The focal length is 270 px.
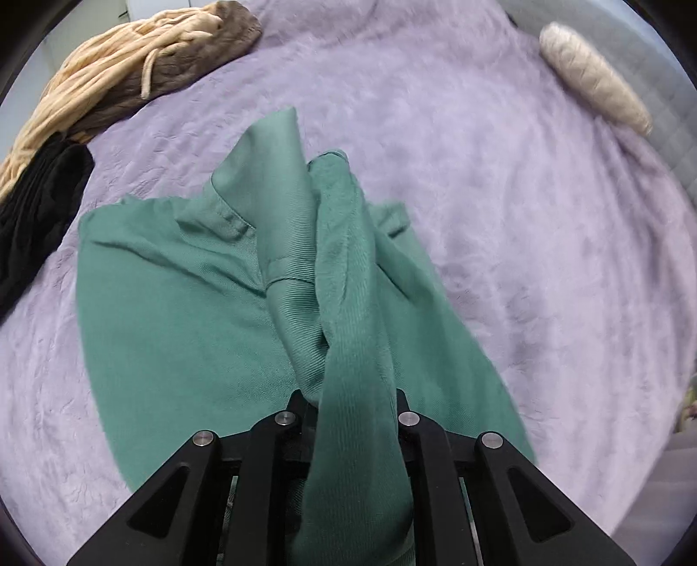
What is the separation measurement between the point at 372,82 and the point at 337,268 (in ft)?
1.250

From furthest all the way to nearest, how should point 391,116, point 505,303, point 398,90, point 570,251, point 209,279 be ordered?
point 398,90, point 391,116, point 570,251, point 505,303, point 209,279

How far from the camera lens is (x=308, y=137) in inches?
9.76

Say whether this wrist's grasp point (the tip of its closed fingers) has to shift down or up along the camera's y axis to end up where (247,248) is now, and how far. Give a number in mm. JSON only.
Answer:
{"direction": "up", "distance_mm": 68}

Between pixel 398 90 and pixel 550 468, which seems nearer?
pixel 550 468

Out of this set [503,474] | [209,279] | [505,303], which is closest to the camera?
[503,474]

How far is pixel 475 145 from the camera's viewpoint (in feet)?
0.884

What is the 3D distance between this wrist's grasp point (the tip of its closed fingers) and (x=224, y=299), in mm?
98

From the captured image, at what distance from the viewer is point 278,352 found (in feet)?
0.493

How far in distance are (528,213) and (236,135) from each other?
333 mm

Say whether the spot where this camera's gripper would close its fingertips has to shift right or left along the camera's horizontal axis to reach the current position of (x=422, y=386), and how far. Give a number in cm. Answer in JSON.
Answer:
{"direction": "right", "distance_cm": 3.7}

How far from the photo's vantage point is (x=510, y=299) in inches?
7.82

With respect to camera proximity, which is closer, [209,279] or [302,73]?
[209,279]

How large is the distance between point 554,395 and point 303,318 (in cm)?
21.8

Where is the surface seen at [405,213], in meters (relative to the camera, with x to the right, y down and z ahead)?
(0.046, -0.071, 0.217)

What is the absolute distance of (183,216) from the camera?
0.176 meters

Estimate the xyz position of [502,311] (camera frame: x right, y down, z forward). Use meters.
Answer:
(0.124, 0.012, 0.195)

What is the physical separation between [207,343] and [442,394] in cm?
14.6

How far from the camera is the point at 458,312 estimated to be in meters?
0.193

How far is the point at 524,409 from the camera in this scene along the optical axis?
0.167 m

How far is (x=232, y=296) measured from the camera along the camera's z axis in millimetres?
167

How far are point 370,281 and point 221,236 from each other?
0.126 meters

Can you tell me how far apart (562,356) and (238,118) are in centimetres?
43.1

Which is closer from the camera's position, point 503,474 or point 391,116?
point 503,474

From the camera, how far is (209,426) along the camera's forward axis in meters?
0.135

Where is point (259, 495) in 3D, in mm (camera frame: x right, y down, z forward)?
(-20, 44, 45)

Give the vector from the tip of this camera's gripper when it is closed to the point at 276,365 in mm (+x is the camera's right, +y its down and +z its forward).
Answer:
(-42, 4, 17)
